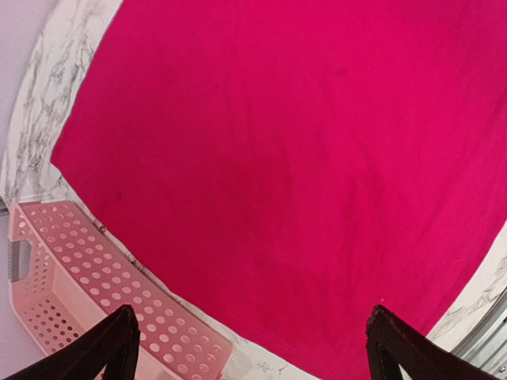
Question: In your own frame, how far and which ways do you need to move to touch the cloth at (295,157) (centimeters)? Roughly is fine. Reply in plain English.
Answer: Seen from the gripper's frame, the fingertips reach the cloth at (295,157) by moving 3 cm right, 2 cm up and 14 cm forward.

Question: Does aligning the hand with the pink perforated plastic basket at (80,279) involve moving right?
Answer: No

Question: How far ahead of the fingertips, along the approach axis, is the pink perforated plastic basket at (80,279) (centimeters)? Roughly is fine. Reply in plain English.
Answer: The fingertips would draw level with the pink perforated plastic basket at (80,279) after a forward move of 9 cm.

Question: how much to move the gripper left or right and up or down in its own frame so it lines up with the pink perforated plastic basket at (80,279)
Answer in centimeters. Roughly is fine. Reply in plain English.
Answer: To center the pink perforated plastic basket at (80,279) on the tool axis, the gripper moves 16 cm left and 8 cm down.

